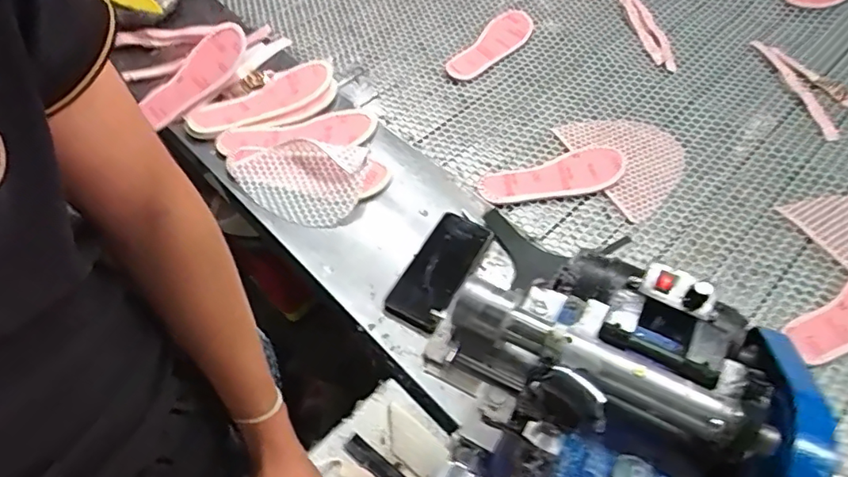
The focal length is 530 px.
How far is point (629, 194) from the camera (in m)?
0.837
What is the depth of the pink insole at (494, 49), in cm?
100.2
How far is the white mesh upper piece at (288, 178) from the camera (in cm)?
77.5
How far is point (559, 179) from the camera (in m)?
0.807
